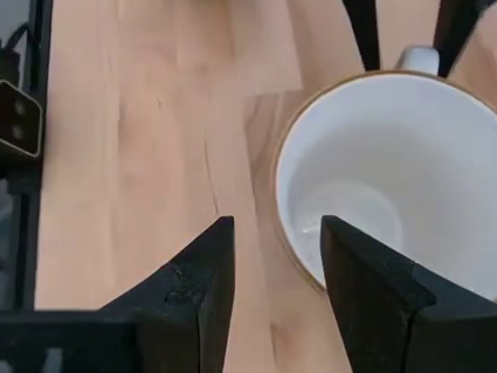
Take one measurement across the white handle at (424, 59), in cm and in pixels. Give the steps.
True span: about 1.6 cm
Edge pixels: (402, 55), (438, 62)
Span in pixels = sqrt((438 - 402)^2 + (62 - 55)^2) = 37 px
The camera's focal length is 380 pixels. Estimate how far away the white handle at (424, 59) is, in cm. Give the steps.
Distance from the camera = focal length * true span / span in pixels = 380 * 1.6 / 37 = 16.4 cm
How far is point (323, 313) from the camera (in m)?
0.231
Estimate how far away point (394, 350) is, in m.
0.065
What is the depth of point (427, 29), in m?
0.290
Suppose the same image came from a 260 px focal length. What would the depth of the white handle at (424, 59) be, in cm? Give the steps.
Distance from the camera = focal length * true span / span in pixels = 260 * 1.6 / 37 = 11.2 cm
